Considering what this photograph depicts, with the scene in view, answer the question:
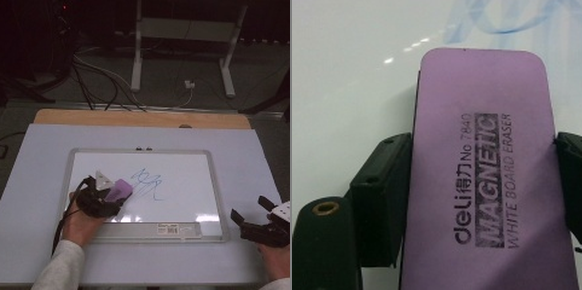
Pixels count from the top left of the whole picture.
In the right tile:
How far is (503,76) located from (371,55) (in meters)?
0.09

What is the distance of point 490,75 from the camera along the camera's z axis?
0.10 m

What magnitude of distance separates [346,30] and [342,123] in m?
0.06

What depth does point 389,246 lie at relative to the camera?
7.3 centimetres

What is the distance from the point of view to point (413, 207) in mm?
82

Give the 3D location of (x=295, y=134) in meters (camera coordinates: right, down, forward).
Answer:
(-0.067, -0.005, 0.142)

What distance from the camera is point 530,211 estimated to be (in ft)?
0.26

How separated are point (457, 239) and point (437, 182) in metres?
0.02

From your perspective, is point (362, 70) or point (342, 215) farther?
point (362, 70)

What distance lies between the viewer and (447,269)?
7.4 cm

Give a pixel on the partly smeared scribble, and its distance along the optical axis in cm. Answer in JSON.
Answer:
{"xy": [546, 19], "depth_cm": 16.5}

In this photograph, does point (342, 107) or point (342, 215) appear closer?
point (342, 215)

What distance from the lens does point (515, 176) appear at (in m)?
0.08

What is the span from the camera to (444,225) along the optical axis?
0.259 ft

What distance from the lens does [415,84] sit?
0.15 metres

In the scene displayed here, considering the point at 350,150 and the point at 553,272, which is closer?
the point at 553,272

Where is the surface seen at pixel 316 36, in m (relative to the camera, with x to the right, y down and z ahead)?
(-0.068, -0.062, 0.170)
